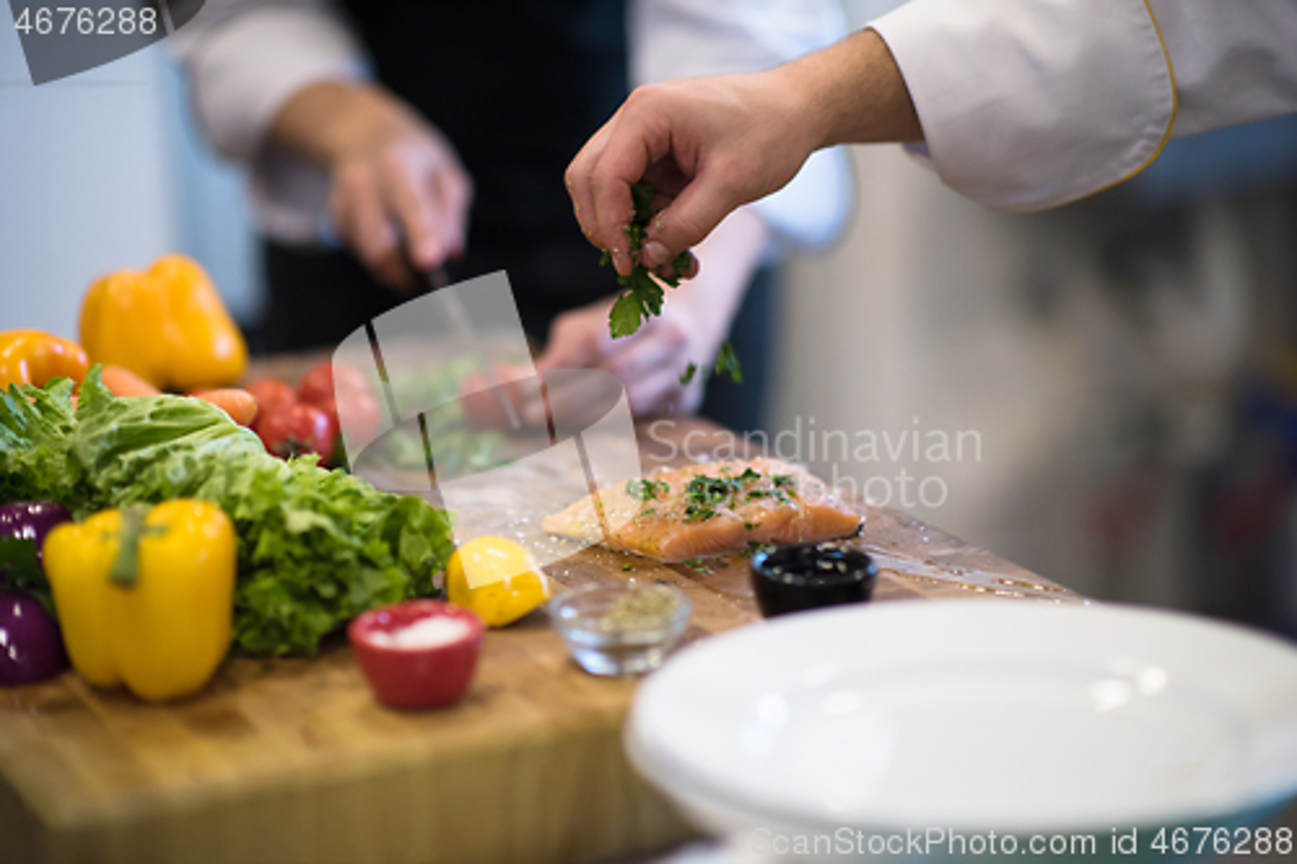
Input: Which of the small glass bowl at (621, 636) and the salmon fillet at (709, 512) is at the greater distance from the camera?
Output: salmon fillet
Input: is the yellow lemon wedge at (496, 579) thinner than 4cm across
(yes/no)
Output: no
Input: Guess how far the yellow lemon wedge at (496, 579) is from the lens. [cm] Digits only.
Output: 86.0
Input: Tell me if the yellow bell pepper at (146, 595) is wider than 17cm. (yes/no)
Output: no
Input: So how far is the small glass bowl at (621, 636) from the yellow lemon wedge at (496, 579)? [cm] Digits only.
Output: 9.3
